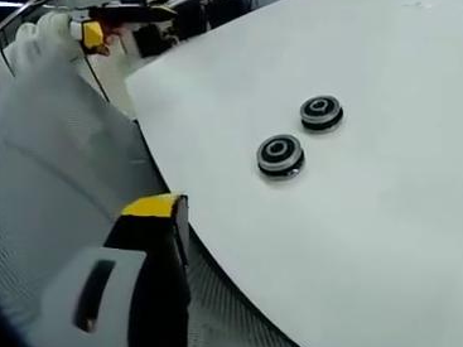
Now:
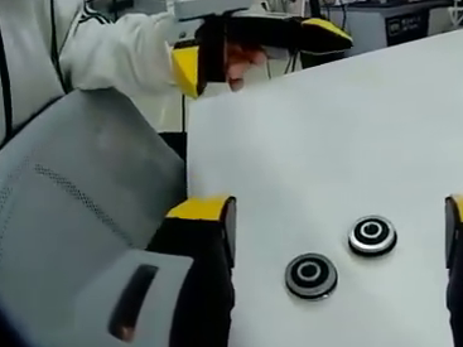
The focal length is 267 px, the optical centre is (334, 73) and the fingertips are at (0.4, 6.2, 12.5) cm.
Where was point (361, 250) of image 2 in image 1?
[315, 123]
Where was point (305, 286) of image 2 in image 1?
[276, 161]
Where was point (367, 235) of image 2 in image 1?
[315, 109]
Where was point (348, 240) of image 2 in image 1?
[302, 118]
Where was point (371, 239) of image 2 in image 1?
[319, 111]
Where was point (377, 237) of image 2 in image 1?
[324, 109]
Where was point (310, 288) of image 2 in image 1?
[281, 162]
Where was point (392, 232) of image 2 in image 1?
[337, 106]
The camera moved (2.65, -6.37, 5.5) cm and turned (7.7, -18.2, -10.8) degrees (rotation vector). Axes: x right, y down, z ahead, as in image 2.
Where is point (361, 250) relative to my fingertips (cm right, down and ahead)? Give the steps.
In image 1: (315, 123)
Lens distortion: too large to triangulate
Depth by eye ~ 19.1 cm
Right of the camera ~ 2.3 cm
Down from the camera ~ 15.1 cm
Offset = (right, down, depth) - fingertips = (2.3, 15.1, 19.1) - (0.4, 6.2, 12.5) = (1.9, 8.9, 6.6) cm
Would closing now pinch that exact spot? no
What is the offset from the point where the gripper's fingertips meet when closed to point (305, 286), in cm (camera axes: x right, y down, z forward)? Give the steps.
In image 1: (276, 161)
Lens distortion: too large to triangulate
Depth by eye ~ 15.6 cm
Right of the camera ~ -2.2 cm
Down from the camera ~ 16.4 cm
Offset = (right, down, depth) - fingertips = (-2.2, 16.4, 15.6) - (0.4, 6.2, 12.5) = (-2.6, 10.2, 3.1) cm
Would closing now pinch that exact spot? no
